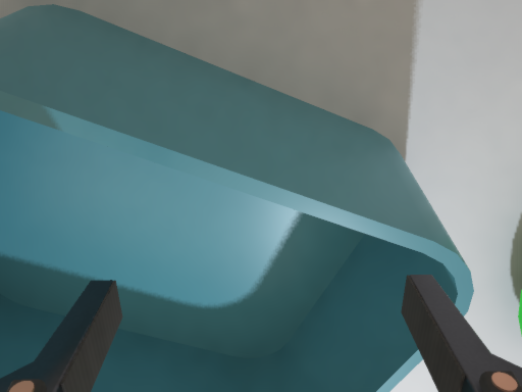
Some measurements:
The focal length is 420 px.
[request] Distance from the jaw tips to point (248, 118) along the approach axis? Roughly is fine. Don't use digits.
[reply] fifty-seven millimetres
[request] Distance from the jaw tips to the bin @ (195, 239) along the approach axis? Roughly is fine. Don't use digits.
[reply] one hundred fifteen millimetres
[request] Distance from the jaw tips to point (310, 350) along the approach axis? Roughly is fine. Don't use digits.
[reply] one hundred millimetres
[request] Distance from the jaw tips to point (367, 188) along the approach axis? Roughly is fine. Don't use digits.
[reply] thirty-nine millimetres
